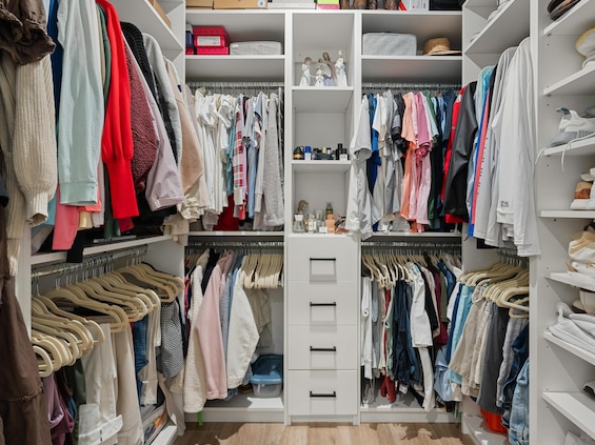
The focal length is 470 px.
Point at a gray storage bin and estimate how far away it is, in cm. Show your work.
Position in the image: (390, 43)
Edge pixels: (363, 42), (416, 45)
Span in the image = √((416 − 363)² + (45 − 42)²) = 53 px
Physical span ≈ 30.6 cm
Distance = focal length × physical span / span in the image = 470 × 30.6 / 53 = 271.4 cm
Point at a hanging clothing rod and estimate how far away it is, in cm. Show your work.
Position in the image: (88, 262)
Edge pixels: (31, 275), (146, 249)
Span in the image = √((146 − 31)² + (275 − 249)²) = 118 px
Physical span ≈ 53.3 cm
Distance = focal length × physical span / span in the image = 470 × 53.3 / 118 = 212.3 cm
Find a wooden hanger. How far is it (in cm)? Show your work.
Position in the image: (91, 305)
Edge pixels: (50, 290), (129, 323)
Span in the image = √((129 − 50)² + (323 − 290)²) = 86 px
Physical span ≈ 32.3 cm
Distance = focal length × physical span / span in the image = 470 × 32.3 / 86 = 176.5 cm
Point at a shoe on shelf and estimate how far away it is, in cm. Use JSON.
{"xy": [574, 126], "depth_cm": 173.4}
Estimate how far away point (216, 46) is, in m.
2.758
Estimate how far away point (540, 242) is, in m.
1.854
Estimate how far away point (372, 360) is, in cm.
267.8
